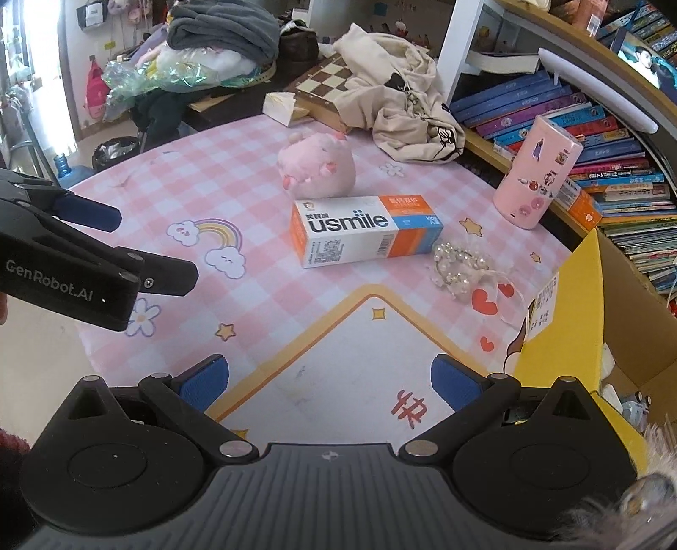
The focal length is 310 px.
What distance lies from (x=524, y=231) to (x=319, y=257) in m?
0.337

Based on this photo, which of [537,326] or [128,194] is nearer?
[537,326]

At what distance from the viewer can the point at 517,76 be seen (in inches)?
16.02

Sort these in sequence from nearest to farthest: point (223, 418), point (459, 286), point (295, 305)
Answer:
point (223, 418) → point (295, 305) → point (459, 286)

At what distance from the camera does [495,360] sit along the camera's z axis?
0.264m

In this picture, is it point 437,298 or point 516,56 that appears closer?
point 437,298

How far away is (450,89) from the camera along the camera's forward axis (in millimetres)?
438

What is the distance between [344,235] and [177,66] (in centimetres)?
41.1

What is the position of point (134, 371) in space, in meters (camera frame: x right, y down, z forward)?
(-0.149, 0.069, 0.205)

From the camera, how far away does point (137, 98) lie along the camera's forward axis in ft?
1.549

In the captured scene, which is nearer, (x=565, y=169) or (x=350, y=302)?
(x=350, y=302)

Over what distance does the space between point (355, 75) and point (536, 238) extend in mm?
409

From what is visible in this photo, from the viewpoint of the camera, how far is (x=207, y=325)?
0.793 feet

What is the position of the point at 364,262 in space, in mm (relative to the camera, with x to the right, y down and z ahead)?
(37, -19, 312)

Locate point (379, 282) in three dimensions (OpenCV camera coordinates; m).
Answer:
(0.050, 0.001, 0.299)

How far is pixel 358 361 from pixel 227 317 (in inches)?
4.39

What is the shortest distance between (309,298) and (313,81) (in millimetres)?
429

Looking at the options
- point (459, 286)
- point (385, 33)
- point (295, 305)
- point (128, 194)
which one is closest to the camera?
point (295, 305)

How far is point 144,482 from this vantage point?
0.134 feet

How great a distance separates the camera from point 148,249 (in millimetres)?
279

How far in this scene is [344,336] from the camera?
0.842ft

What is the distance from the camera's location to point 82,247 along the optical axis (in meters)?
0.092

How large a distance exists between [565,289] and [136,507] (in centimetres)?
34.1
